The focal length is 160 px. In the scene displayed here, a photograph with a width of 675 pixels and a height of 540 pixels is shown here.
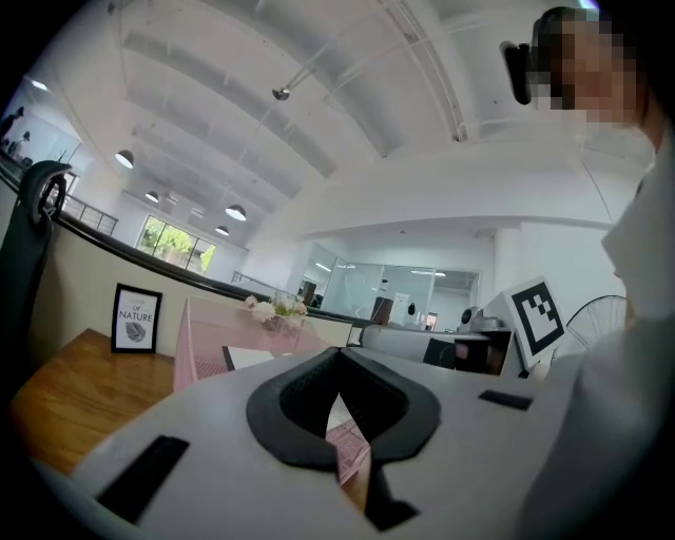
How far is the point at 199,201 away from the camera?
4059mm

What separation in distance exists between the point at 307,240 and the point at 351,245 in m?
1.432

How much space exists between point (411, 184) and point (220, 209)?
18.564 ft

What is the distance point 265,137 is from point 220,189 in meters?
2.456

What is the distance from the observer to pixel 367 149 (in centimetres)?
217.6

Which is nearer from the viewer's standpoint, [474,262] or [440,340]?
[440,340]

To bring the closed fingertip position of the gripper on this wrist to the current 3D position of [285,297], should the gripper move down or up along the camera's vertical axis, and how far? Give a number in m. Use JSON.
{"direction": "down", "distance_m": 0.045}

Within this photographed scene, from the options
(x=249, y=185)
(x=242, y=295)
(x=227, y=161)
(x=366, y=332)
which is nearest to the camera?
(x=366, y=332)

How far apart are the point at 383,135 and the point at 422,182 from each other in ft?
3.781

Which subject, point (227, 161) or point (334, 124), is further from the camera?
point (227, 161)

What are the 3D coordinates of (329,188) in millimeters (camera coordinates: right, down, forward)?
(-171, -1654, 3028)

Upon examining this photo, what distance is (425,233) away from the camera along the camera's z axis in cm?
326.8

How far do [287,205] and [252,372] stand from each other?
4.682m

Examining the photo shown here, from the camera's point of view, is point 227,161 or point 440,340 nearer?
point 440,340

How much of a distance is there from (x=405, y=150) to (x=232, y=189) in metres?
4.472

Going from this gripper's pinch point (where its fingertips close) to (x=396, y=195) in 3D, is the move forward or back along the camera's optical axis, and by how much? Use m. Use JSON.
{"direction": "forward", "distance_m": 1.752}

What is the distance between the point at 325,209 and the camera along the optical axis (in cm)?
282.0

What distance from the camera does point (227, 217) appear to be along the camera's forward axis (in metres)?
4.727

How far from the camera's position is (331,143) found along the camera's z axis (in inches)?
96.34

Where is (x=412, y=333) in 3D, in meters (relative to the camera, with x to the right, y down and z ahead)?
(0.059, 0.051, 0.114)

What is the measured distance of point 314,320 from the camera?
81.7cm

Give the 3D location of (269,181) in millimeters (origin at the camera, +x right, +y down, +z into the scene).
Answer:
(-1724, -2208, 3537)

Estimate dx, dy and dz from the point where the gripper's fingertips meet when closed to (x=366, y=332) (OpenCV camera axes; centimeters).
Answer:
(1.8, 0.4, 2.8)

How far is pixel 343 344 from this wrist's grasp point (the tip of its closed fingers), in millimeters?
1007

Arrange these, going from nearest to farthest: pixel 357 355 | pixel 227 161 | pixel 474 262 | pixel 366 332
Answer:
pixel 357 355, pixel 366 332, pixel 474 262, pixel 227 161

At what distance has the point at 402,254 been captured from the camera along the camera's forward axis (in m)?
3.504

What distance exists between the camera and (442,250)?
9.748 feet
